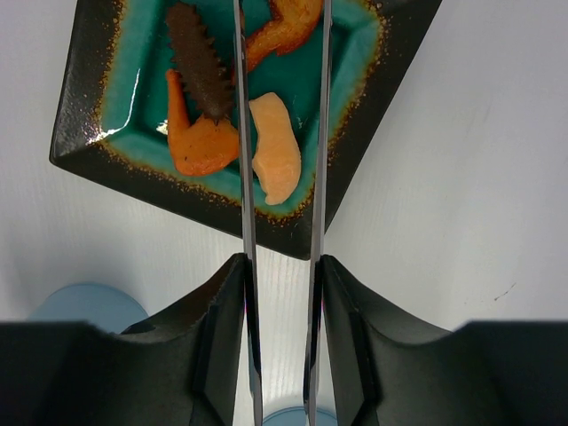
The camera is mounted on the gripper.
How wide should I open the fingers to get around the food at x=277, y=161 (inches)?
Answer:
1.2 inches
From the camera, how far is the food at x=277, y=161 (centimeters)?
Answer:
24.8 centimeters
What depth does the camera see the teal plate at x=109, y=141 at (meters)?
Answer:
0.248 meters
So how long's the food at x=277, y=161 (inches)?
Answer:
3.1 inches
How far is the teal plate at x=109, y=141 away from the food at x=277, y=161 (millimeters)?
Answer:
122 millimeters
